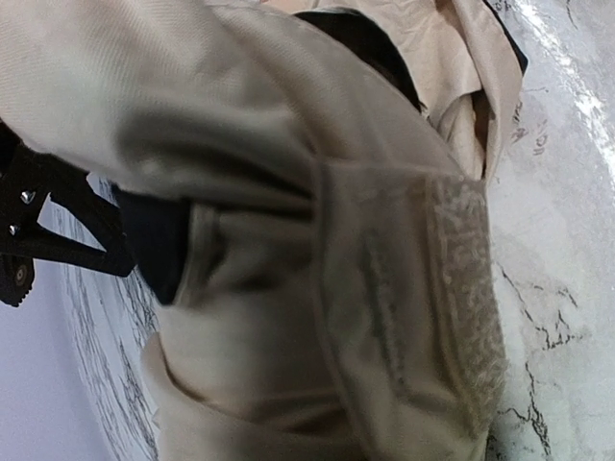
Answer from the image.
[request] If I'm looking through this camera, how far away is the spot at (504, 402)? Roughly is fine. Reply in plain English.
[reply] Around 7 cm.
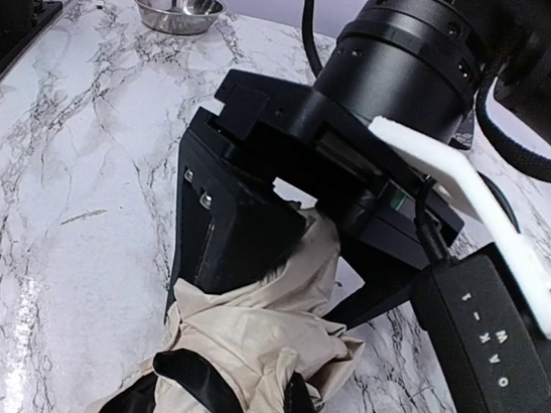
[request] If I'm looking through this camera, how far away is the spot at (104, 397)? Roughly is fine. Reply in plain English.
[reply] Around 13 cm.
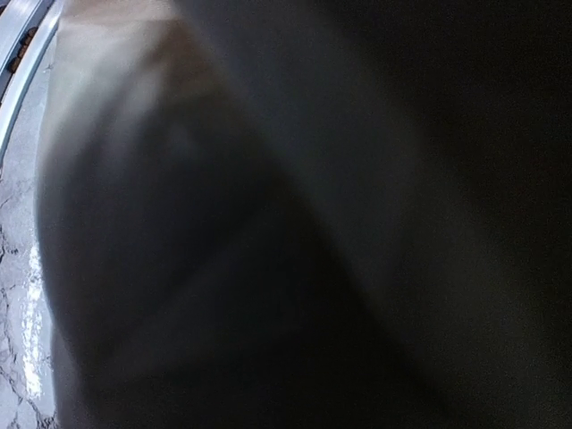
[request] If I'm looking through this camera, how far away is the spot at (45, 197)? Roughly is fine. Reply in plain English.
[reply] Around 10 cm.
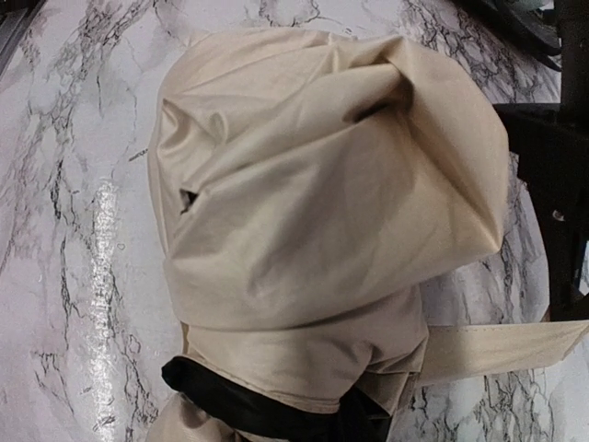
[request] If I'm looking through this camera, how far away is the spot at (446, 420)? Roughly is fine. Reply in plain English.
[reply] Around 12 cm.
